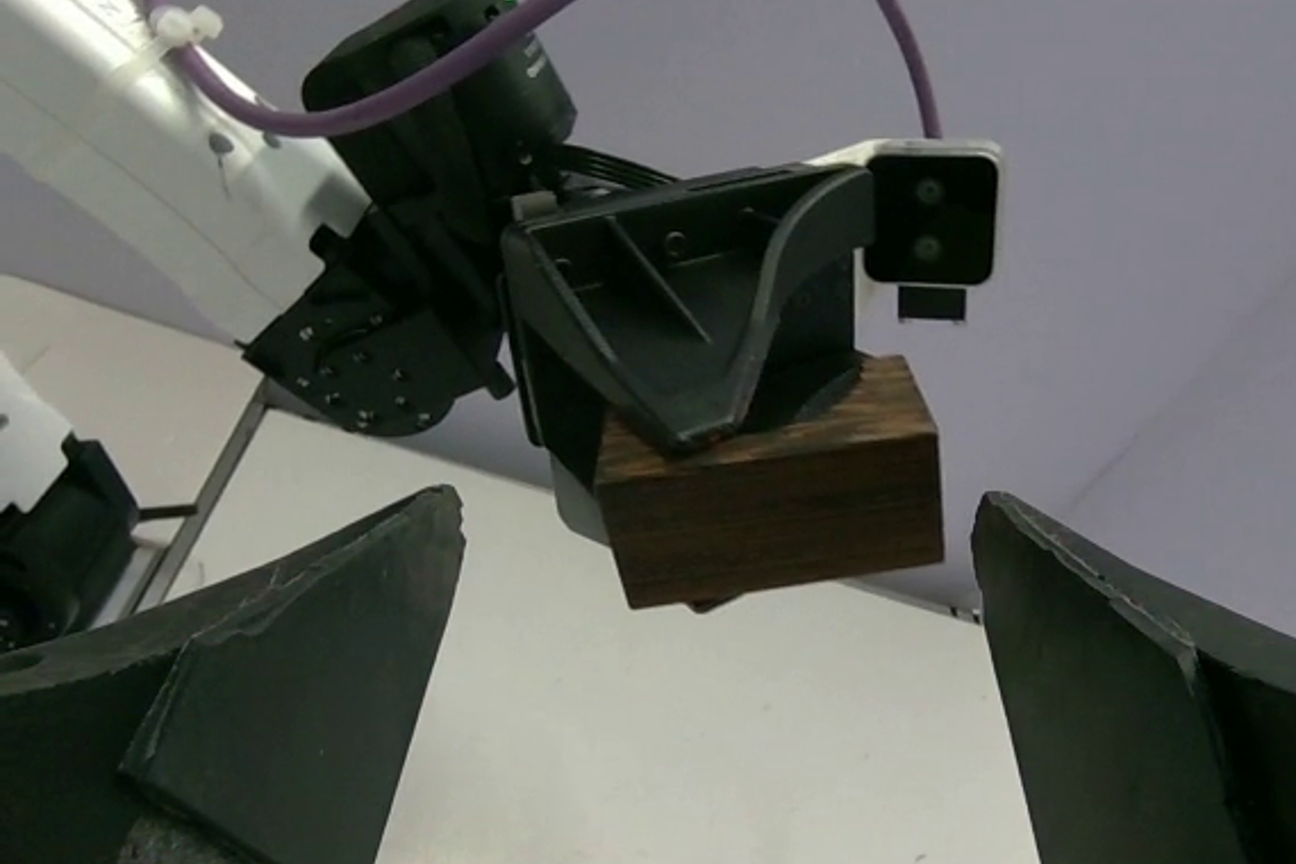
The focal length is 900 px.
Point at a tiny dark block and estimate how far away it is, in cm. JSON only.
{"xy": [831, 496], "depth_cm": 16.0}
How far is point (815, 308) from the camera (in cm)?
24.2
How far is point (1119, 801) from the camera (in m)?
0.090
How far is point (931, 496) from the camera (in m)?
0.161
